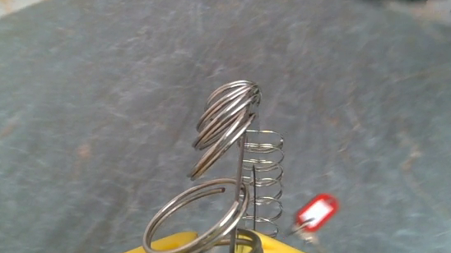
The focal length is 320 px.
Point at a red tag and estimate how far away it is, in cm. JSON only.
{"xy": [323, 207], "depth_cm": 30.4}
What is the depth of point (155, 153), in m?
0.35
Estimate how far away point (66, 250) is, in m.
0.27
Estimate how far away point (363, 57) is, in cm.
47.7
